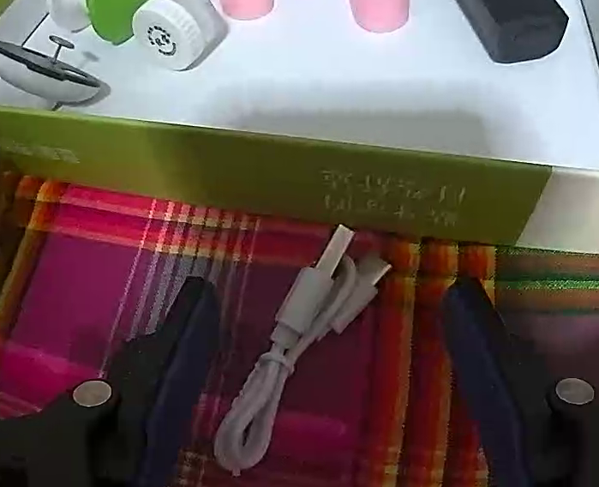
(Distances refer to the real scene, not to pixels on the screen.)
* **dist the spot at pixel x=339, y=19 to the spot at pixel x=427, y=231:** 0.097 meters
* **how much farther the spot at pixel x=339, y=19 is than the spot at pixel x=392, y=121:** 0.026 meters
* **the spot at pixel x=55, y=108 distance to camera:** 0.176 meters
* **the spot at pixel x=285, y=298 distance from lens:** 0.122 meters
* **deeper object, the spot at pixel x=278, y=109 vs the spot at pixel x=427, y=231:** the spot at pixel x=278, y=109
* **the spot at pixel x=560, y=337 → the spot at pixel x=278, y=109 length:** 0.109 meters
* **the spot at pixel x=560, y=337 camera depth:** 0.120 meters
